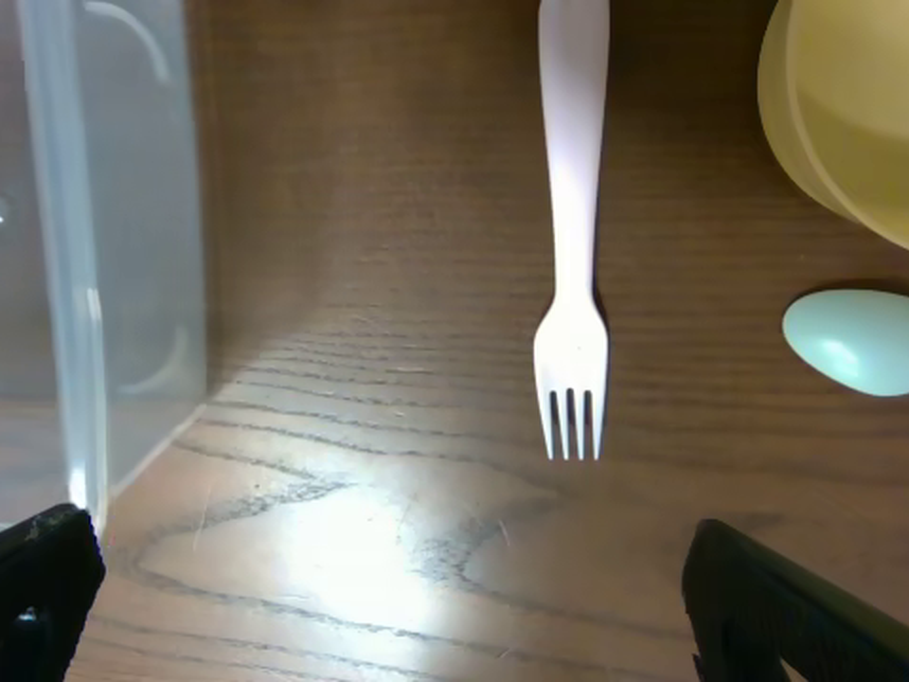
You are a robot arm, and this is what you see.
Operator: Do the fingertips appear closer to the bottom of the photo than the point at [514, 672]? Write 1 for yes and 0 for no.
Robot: 0
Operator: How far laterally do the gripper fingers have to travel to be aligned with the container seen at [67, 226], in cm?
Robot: Left by 12.5 centimetres
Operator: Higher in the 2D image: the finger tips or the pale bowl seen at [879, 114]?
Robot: The pale bowl seen at [879, 114]
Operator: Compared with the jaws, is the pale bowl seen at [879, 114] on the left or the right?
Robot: Right
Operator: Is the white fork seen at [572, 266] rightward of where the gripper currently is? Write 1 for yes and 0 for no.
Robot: 1
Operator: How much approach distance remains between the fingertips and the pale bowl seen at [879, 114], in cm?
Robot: 13.3 centimetres
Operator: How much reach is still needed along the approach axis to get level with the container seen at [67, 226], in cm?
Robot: 16.4 centimetres
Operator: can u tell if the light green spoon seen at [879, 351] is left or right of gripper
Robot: Right
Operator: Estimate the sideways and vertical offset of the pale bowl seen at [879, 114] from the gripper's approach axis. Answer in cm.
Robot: Right by 15.6 centimetres, up by 5.6 centimetres
